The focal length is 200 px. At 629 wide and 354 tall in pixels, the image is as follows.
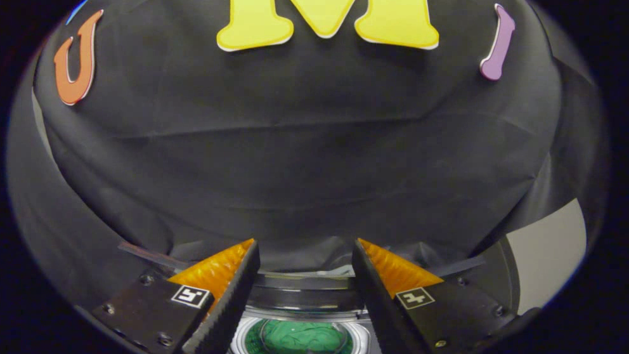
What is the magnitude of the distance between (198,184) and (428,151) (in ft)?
1.991

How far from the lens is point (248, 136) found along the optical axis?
0.389m

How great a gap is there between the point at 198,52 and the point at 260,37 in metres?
0.117

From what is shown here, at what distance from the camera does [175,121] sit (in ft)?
1.120

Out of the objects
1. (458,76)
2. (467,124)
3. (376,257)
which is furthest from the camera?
(467,124)

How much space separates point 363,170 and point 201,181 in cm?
41.7

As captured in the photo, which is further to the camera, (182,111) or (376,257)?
(182,111)

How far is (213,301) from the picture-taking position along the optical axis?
0.222 feet

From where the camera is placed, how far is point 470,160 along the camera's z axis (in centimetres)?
47.3

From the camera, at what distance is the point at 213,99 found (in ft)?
1.048

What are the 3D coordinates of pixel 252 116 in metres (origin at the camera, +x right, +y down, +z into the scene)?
(-0.117, -0.129, 0.356)

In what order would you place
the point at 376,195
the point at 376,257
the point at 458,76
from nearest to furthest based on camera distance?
the point at 376,257
the point at 458,76
the point at 376,195

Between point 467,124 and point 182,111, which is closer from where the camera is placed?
point 182,111

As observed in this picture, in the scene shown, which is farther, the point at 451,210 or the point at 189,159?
the point at 451,210

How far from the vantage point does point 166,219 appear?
61.9cm

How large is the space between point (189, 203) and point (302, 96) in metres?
0.503

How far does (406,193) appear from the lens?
56.2cm

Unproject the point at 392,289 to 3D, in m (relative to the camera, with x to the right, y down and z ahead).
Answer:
(0.040, 0.067, 0.083)

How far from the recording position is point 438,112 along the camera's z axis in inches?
14.39

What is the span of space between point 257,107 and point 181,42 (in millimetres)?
218

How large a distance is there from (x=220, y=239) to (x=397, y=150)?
0.713m

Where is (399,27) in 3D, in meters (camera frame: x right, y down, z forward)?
(0.145, -0.280, 0.224)

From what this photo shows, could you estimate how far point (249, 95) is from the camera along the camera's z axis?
323 mm
